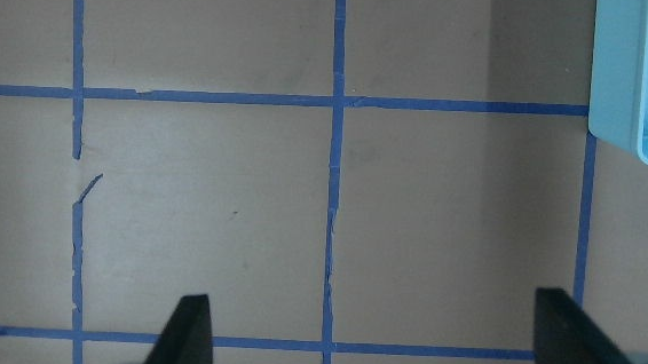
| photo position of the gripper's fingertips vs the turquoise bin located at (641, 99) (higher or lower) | lower |
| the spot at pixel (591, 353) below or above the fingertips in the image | below |
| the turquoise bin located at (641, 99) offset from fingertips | right 221 millimeters, up 45 millimeters and forward 240 millimeters |
